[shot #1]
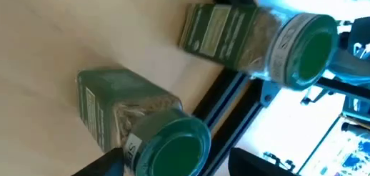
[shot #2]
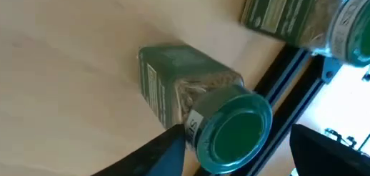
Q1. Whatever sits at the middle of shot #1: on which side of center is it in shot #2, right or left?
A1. right

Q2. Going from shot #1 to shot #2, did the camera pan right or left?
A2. left

